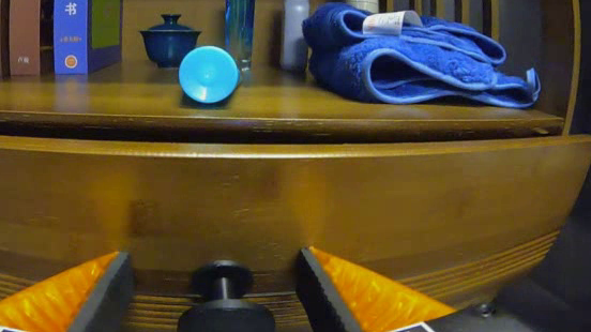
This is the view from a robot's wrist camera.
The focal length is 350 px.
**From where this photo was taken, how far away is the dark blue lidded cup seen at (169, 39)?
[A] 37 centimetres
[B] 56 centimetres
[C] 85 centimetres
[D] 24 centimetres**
A

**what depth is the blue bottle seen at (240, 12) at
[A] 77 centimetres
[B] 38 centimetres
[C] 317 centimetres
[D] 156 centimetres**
B

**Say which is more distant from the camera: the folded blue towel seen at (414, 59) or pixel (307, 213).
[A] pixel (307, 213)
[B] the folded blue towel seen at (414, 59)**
B

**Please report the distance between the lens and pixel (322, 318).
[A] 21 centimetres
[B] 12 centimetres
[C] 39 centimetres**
B

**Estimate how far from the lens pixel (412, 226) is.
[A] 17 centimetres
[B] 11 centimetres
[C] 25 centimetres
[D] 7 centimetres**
A

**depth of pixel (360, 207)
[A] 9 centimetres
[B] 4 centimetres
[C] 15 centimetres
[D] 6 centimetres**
C

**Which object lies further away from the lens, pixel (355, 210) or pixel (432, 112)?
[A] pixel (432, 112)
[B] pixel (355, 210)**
A

